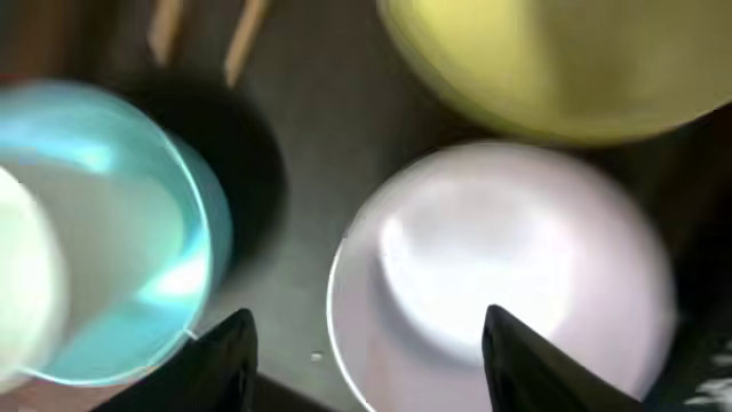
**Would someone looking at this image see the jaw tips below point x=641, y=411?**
no

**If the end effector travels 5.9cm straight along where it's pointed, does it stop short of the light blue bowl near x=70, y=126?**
yes

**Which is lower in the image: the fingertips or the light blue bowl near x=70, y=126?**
the fingertips

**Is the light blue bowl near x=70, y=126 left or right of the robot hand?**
left

